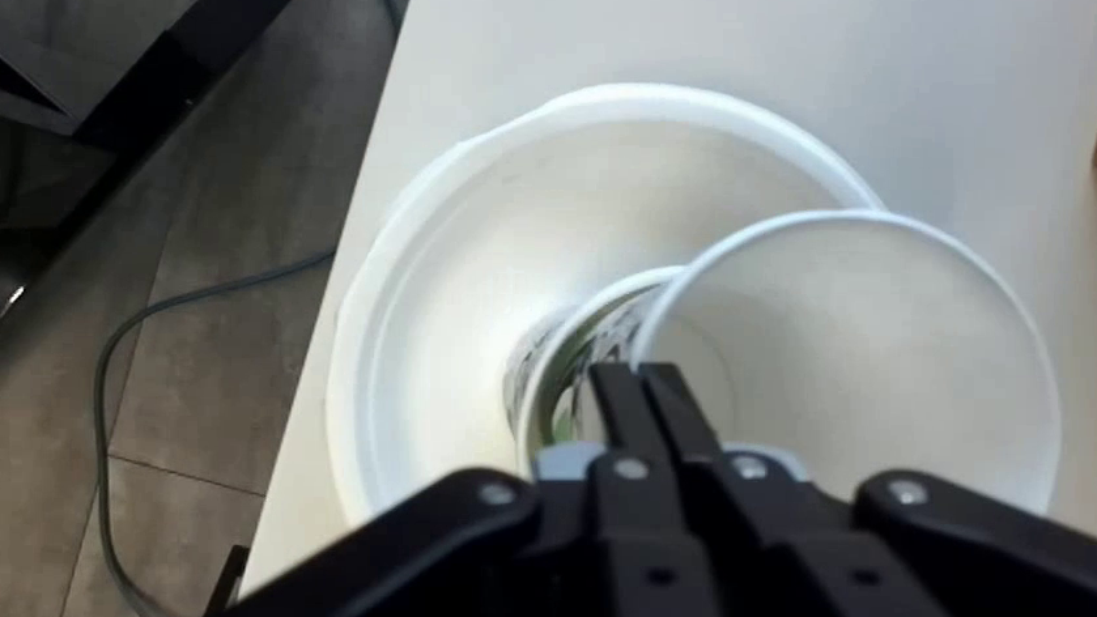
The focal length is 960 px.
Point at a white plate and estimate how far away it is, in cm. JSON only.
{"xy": [611, 183], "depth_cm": 34.4}
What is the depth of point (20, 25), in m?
1.128
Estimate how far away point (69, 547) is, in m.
1.204
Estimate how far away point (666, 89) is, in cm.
33.2
